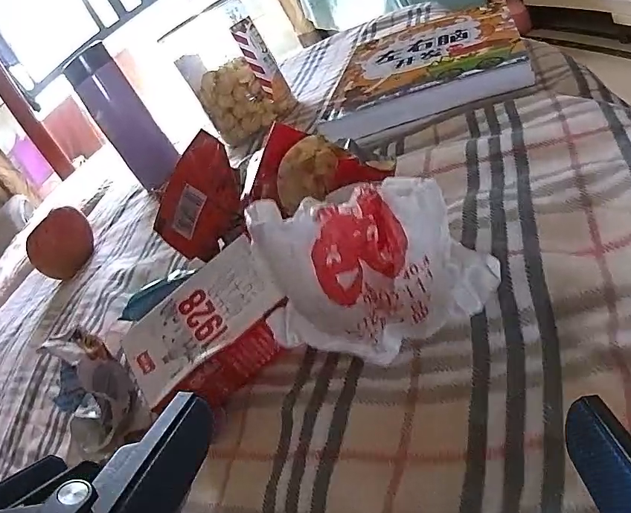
[request] Between the spot at x=507, y=107 and the spot at x=412, y=143, how far is it? I need it in mm. Answer in JSON.
[reply] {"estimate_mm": 66}
[request] Where along the depth axis is the spot at x=174, y=484, counting from the camera? I need it in mm. Answer in JSON.
[reply] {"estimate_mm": 90}
[request] Measure the straight-line distance from the spot at x=440, y=465 to the spot at x=171, y=390. I need it in mm. Answer in JSON.
[reply] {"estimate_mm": 116}
[request] So which is further, the spot at x=171, y=390 or the spot at x=104, y=27? Answer in JSON.
[reply] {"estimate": "spot at x=104, y=27"}
[request] depth from camera for the spot at x=507, y=107
I need it in mm. Answer in JSON.
[reply] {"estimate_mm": 252}
[request] Camera-to-spot at x=625, y=34 range? I need it in mm. Answer in JSON.
[reply] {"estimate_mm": 1147}
[request] Estimate the camera's range to the spot at x=412, y=143. I need it in mm. Answer in JSON.
[reply] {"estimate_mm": 287}
[request] Tell me the distance from the camera to the spot at x=440, y=465. I need it in mm. Answer in JSON.
[reply] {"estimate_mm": 136}
